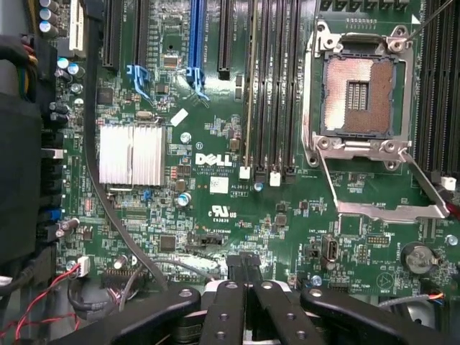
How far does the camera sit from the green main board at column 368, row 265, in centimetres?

20.5 centimetres.

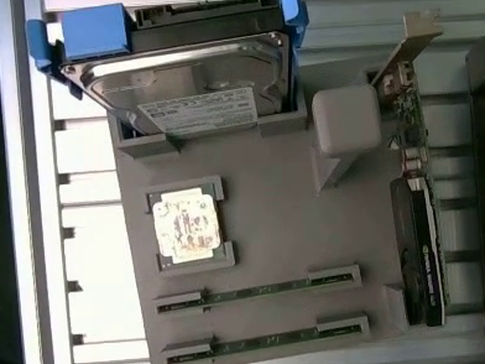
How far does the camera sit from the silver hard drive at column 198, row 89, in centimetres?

24.7 centimetres.

